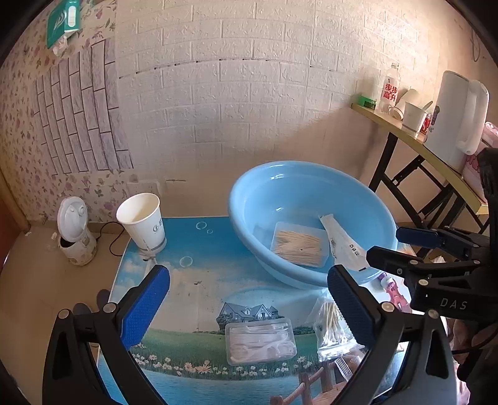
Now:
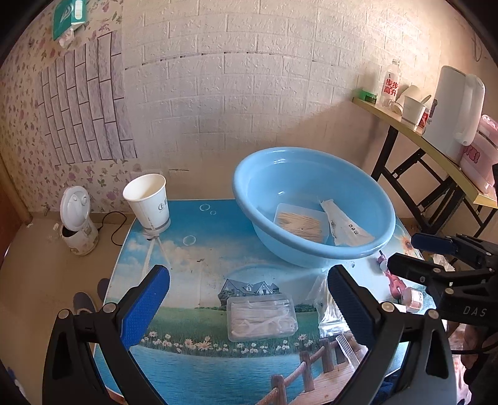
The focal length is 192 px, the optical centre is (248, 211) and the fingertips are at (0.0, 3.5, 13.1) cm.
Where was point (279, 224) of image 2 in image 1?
[277, 244]
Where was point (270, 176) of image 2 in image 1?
[267, 192]
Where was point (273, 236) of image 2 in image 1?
[267, 263]
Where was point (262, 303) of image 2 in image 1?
[260, 327]
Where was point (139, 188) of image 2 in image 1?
[132, 210]
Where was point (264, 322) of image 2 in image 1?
[263, 347]
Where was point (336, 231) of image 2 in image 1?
[336, 250]
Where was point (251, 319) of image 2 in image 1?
[249, 345]
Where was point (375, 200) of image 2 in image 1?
[375, 214]
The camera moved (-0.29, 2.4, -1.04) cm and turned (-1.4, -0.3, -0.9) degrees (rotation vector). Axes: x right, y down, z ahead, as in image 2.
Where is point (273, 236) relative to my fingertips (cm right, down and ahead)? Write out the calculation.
Same point in image 1: (267, 263)
Lens distortion: too large to triangulate
Depth ≈ 19.3 cm
Right of the camera = (x - centre x) * depth / focal length = (273 - 248) * 19.3 / 192 = 2.5 cm
Down from the camera = (y - centre y) * depth / focal length = (236 - 211) * 19.3 / 192 = 2.5 cm
Offset = (right, down, depth) - fingertips = (2.5, 2.5, 19.3) - (0.0, 3.5, 13.1) = (2.5, -1.0, 6.2) cm
Between the fingers? no
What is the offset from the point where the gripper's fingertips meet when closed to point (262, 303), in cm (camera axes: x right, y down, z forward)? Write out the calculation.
Same point in image 1: (260, 327)
Lens distortion: too large to triangulate
Depth ≈ 21.1 cm
Right of the camera ≈ 1.7 cm
Down from the camera ≈ 11.1 cm
Offset = (right, down, depth) - fingertips = (1.7, 11.1, 21.1) - (0.0, 3.5, 13.1) = (1.7, 7.6, 8.0) cm
Between the fingers? no
